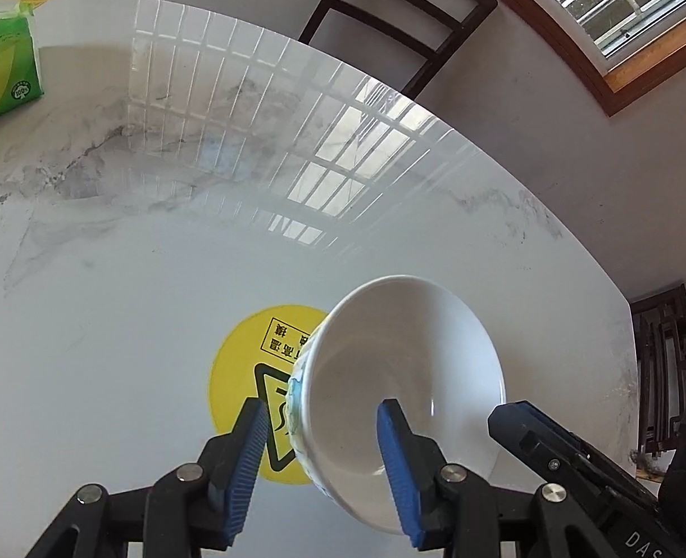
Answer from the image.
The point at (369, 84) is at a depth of 31 centimeters.
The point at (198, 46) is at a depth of 23 centimeters.
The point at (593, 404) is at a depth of 33 centimeters.
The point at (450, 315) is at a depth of 16 centimeters.
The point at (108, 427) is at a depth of 12 centimeters.
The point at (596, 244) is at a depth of 123 centimeters.
